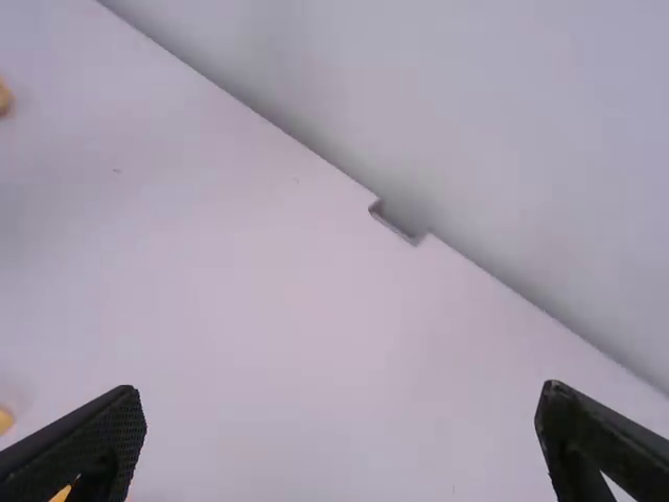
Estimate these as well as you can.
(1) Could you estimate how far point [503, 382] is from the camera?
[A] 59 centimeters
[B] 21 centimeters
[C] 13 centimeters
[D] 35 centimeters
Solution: [D]
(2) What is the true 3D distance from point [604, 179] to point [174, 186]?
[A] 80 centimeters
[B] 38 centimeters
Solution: [B]
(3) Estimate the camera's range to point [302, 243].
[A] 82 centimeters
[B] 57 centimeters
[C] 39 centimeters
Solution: [C]
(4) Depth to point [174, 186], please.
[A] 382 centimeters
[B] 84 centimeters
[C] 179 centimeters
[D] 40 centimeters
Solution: [D]
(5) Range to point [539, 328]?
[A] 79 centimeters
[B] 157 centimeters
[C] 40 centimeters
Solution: [C]
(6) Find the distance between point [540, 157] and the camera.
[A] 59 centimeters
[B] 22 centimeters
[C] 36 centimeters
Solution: [C]
